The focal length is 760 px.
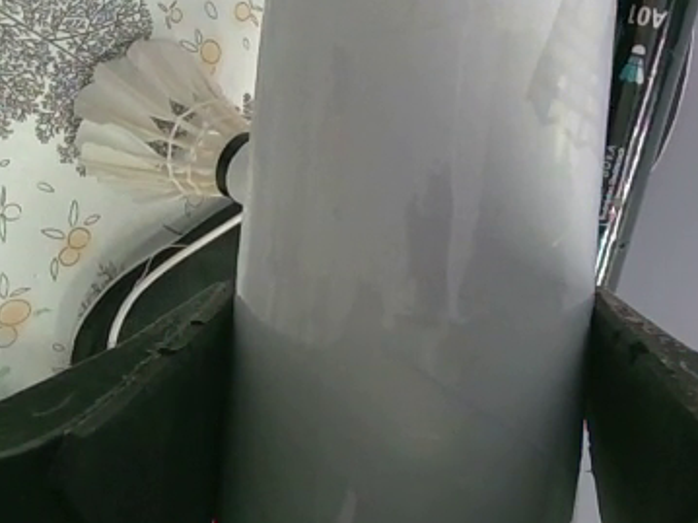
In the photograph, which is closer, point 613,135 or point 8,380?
point 8,380

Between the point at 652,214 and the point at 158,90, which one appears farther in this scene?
the point at 652,214

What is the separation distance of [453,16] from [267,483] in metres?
0.074

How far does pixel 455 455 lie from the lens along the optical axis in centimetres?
10.9

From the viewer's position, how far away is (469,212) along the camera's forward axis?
0.105m

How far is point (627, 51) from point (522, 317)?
544 mm

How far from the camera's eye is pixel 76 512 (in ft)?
0.264

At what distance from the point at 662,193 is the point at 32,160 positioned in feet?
2.282

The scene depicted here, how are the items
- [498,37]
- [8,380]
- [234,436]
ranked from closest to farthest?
[498,37], [234,436], [8,380]

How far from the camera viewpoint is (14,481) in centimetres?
6.9

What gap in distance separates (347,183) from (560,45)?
0.123 ft

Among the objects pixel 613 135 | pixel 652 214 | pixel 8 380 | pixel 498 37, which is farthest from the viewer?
pixel 652 214

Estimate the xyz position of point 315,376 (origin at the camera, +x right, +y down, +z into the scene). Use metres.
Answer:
(-0.005, 0.016, 0.112)

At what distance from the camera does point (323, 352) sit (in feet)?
0.363

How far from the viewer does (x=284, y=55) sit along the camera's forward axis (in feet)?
0.363

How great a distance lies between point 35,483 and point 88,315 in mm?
268

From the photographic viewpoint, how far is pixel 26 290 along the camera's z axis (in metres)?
0.306

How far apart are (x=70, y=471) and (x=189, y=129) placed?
0.216 m

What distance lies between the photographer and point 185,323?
0.397 ft

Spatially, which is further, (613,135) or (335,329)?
(613,135)

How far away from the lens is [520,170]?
107mm

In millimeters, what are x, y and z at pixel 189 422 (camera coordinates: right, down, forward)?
(-23, 23, 116)

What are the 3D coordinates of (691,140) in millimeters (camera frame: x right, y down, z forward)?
(377, -132, 797)
